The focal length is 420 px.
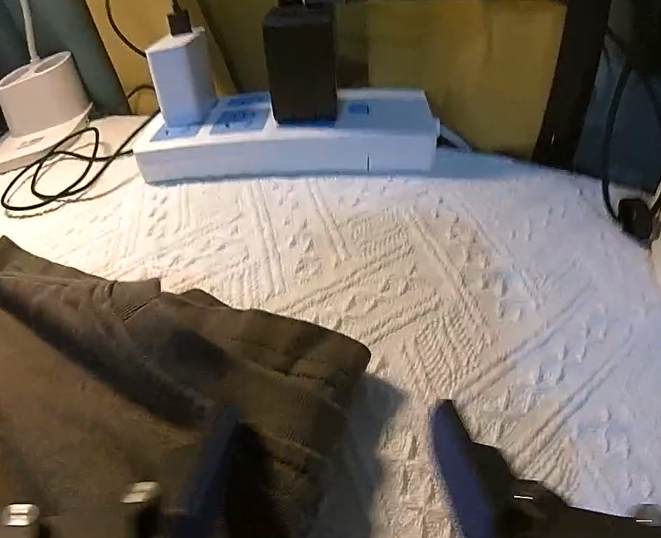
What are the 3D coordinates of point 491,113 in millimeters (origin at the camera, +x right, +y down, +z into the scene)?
(98, -97, 235)

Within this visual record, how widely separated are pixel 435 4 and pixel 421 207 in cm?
11.8

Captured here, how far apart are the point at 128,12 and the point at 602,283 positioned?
352mm

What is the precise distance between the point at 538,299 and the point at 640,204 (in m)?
0.098

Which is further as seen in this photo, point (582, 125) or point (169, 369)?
point (582, 125)

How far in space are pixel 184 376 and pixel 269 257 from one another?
0.277 ft

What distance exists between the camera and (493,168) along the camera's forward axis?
245 mm

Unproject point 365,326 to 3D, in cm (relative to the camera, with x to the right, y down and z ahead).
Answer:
(1.4, 2.3, 17.0)

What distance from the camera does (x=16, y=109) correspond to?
30.6 cm

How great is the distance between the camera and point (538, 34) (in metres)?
0.180

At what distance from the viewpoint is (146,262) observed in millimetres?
207

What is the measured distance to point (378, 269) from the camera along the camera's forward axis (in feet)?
0.627

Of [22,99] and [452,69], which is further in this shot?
[22,99]

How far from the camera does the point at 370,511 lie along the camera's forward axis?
0.117 m

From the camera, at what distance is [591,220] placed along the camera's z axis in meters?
0.206

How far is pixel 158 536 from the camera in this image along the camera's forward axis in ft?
0.200

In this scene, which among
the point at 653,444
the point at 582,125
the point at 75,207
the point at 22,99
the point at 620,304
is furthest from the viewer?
the point at 22,99

